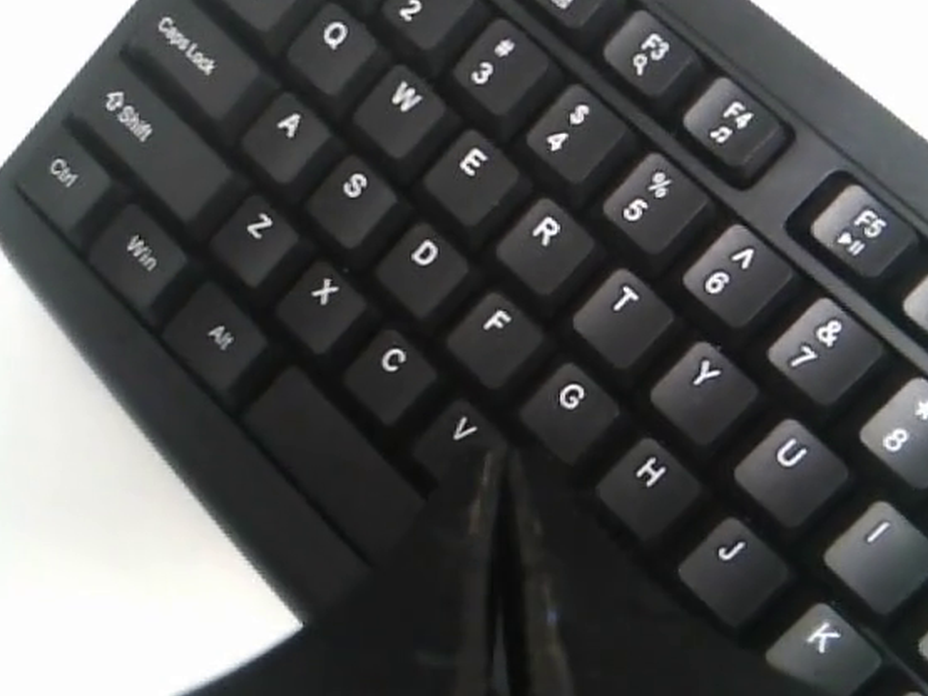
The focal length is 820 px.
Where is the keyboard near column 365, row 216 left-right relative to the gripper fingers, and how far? Left 0.026 meters.
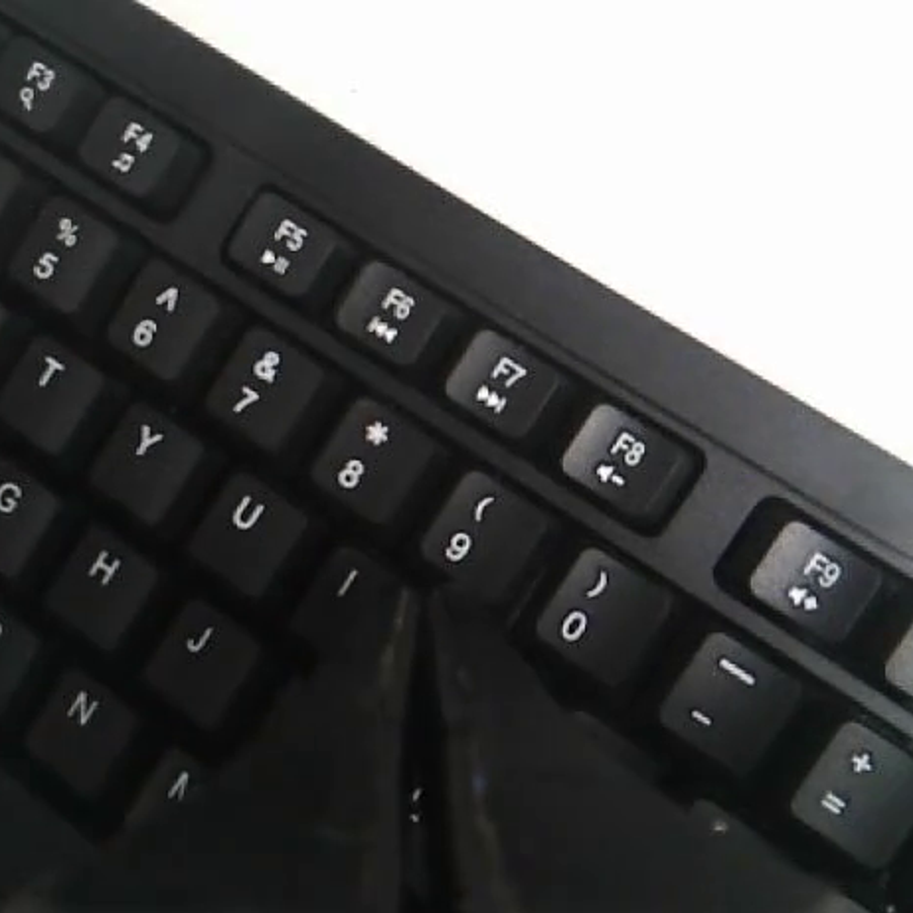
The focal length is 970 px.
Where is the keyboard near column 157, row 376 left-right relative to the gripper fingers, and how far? Left 0.039 meters.
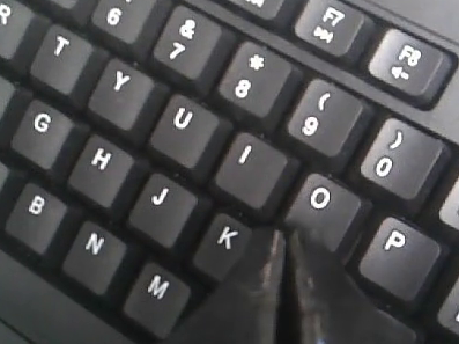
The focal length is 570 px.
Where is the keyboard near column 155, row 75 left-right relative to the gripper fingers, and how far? Left 0.032 meters.
